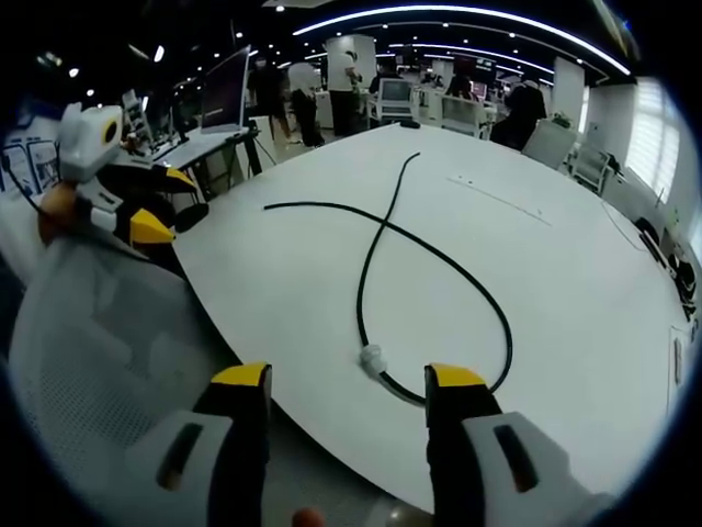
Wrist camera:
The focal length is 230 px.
How far does the surface at (x=383, y=253) lie from the point of view of this shot? Report lengths in inches. Return JSON. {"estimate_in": 13.5}
If you stretched a string from the surface at (x=199, y=360) straight to the surface at (x=510, y=250), how long would it be? Report lengths in inches. Return JSON. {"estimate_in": 19.3}
Give me the range from the camera to the surface at (x=440, y=170). Report lengths in inches. Return JSON. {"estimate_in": 21.8}
Which is nearer in depth, the surface at (x=199, y=360) or the surface at (x=479, y=284)? Return JSON. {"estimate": "surface at (x=199, y=360)"}
What's the distance from my viewpoint to the surface at (x=510, y=250)? Report lengths in inches. Return JSON. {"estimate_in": 13.0}
need distance the surface at (x=383, y=253) to the surface at (x=436, y=143)
Report lengths in inches. Return JSON. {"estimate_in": 26.1}
Looking at this photo, is the surface at (x=436, y=143) farther from the camera than the surface at (x=312, y=296)? Return JSON. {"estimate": true}
